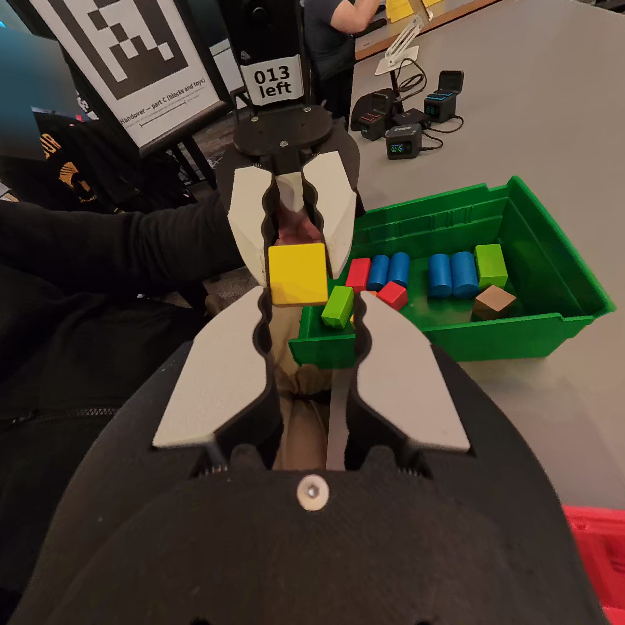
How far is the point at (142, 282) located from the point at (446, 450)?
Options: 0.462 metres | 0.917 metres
0.462 metres

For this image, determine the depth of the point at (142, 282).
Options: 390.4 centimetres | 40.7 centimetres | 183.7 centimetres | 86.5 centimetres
40.7 centimetres

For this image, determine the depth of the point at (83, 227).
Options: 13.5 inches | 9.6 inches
13.5 inches

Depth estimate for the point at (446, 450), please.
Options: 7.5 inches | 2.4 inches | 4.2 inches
2.4 inches

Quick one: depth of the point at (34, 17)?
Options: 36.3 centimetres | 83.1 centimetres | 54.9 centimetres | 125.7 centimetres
36.3 centimetres

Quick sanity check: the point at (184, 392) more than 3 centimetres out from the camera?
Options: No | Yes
Yes

